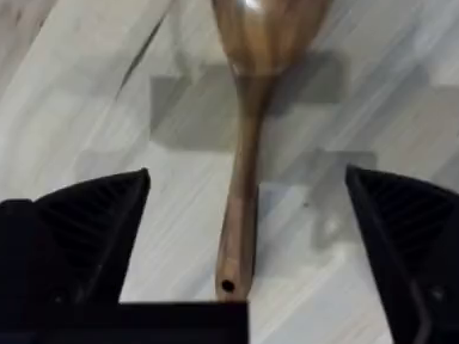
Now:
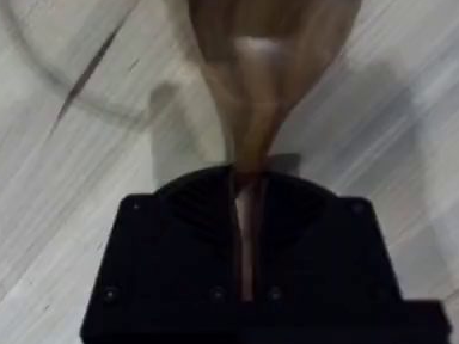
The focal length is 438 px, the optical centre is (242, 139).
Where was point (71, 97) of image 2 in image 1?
[130, 70]
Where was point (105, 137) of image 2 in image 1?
[153, 102]
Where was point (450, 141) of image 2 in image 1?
[429, 105]
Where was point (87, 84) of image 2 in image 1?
[142, 60]
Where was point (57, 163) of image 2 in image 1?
[119, 122]
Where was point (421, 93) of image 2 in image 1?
[398, 63]
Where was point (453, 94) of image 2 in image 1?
[427, 63]
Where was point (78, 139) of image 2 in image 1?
[134, 103]
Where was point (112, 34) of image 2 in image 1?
[159, 23]
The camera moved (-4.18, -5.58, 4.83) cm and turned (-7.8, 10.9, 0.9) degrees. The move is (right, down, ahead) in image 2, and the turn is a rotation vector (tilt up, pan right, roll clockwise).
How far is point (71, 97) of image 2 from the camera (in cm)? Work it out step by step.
Same point in image 1: (130, 70)
Lens distortion: small
Corrected for the turn = (130, 70) rotated by (7.8, -10.9, -0.9) degrees = (28, 2)
Shift in y = 2 - 97 = -95 px
Pixels from centre = 2 - 139 = -137 px
Depth = (focal length * move down - pixels from centre * move ahead) / shift = (438 * (-5.58) - (-137) * 4.83) / (-95) = (-2444.04 - (-661.71)) / (-95) = -1782.33 / (-95) = 18.8 cm
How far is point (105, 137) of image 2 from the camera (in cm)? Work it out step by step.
Same point in image 1: (153, 102)
Lens distortion: small
Corrected for the turn = (153, 102) rotated by (7.8, -10.9, -0.9) degrees = (57, 39)
Shift in y = 39 - 137 = -98 px
Pixels from centre = 39 - 139 = -100 px
Depth = (focal length * move down - pixels from centre * move ahead) / shift = (438 * (-5.58) - (-100) * 4.83) / (-98) = (-2444.04 - (-483)) / (-98) = -1961.04 / (-98) = 20.0 cm
